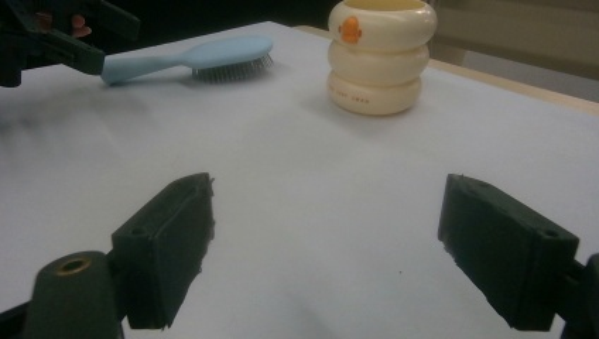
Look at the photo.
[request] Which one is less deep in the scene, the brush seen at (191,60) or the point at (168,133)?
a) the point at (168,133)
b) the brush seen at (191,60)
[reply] a) the point at (168,133)
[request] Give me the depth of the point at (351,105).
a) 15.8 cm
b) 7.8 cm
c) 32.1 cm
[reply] c) 32.1 cm
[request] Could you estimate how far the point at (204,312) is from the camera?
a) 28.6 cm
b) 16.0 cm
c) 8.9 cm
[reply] b) 16.0 cm
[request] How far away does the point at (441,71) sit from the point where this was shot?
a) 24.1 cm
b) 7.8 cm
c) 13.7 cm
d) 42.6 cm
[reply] d) 42.6 cm
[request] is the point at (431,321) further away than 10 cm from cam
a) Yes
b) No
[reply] a) Yes
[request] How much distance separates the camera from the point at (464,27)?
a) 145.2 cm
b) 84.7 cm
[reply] a) 145.2 cm
